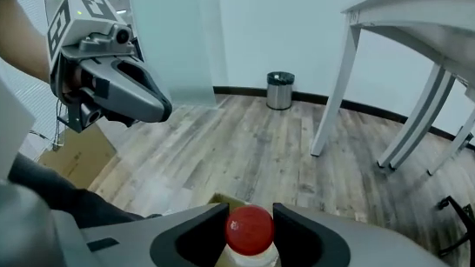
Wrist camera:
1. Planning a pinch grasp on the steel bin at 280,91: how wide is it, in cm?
I'd say 21.7 centimetres.
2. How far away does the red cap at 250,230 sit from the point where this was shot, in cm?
About 8.7 centimetres from the camera.
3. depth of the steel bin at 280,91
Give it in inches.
It's about 41.9 inches away.
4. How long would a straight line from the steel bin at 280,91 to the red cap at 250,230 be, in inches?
That's roughly 43.3 inches.
